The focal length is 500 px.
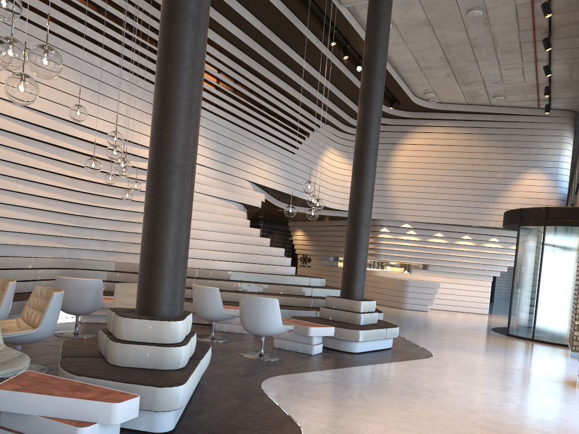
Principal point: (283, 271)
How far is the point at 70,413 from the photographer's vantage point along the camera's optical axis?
278 centimetres

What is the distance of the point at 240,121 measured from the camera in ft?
34.8

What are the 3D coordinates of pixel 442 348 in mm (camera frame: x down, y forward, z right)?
(1277, 8150, 2595)

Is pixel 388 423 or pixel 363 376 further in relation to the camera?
pixel 363 376

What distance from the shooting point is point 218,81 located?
32.7 feet

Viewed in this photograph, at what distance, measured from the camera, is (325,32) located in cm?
1041

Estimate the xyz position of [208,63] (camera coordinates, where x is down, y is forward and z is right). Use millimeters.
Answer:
(-4032, 9688, -1453)

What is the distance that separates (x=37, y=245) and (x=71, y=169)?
4.10 feet

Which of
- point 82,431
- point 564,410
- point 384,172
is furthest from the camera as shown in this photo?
point 384,172

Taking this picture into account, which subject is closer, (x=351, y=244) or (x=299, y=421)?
(x=299, y=421)

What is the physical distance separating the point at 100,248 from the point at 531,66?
10236 mm

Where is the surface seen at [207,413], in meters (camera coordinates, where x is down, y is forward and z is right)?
(1.11, 3.87, -0.59)

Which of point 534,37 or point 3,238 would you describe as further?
point 534,37

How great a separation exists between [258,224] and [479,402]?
643 inches

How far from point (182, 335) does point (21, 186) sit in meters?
4.38

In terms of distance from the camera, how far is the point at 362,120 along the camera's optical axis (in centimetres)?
768

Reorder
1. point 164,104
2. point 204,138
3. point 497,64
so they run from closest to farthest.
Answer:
point 164,104 → point 204,138 → point 497,64

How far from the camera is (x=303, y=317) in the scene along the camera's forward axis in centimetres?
769

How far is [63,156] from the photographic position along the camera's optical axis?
7167mm

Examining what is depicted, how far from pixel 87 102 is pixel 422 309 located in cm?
1129

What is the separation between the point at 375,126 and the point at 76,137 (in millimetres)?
4459

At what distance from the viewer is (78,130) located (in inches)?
283

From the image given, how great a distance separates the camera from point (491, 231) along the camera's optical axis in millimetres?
15346
